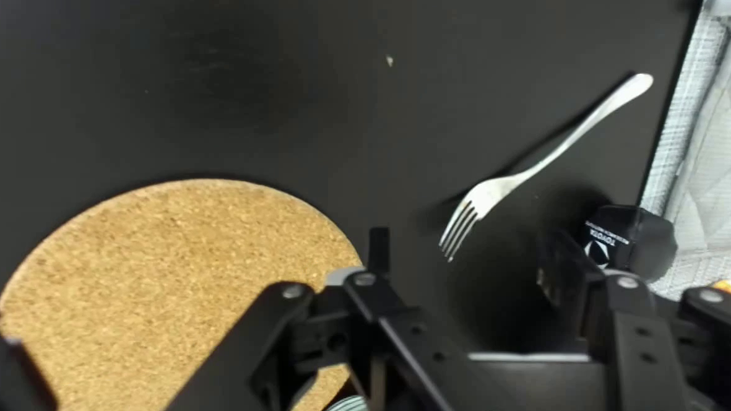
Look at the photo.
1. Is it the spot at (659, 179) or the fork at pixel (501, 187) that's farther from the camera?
spot at (659, 179)
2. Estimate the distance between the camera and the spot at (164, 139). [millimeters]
198
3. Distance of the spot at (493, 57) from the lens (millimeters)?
240
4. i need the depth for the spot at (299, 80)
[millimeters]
208
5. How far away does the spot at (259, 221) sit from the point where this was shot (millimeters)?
215
